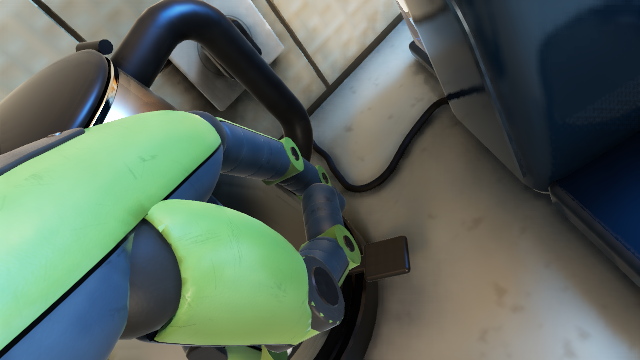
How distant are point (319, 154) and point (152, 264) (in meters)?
0.346

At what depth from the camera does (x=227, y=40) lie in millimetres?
269

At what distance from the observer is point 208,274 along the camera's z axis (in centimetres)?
8.1

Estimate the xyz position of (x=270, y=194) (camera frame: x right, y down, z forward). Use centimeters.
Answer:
(-2.9, 0.9, 26.1)

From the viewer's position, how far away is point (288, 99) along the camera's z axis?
313 millimetres

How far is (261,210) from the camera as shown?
0.801 feet

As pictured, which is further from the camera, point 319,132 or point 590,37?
point 319,132

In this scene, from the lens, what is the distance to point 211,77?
382 mm

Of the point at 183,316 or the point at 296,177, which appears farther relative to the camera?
the point at 296,177

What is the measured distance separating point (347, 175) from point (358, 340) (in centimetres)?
15.2

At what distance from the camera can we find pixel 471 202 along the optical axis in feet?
1.030

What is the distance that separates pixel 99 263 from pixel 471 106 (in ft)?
0.852

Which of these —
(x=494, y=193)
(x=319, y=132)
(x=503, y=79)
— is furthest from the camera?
(x=319, y=132)

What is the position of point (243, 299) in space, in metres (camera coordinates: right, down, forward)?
(-0.015, 0.024, 0.089)

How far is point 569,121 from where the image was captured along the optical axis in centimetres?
23.0

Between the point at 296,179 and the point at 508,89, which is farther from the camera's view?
the point at 508,89

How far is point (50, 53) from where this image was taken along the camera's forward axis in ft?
1.044

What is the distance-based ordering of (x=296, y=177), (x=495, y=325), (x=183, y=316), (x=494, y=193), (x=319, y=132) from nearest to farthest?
(x=183, y=316) < (x=296, y=177) < (x=495, y=325) < (x=494, y=193) < (x=319, y=132)

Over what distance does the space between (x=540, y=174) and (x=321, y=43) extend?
0.255 metres

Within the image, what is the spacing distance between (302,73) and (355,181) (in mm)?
132

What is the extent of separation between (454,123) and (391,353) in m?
0.187

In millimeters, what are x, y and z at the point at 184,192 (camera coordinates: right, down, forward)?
(-29, 3, 95)

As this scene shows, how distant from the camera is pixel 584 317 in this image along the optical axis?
0.240 meters
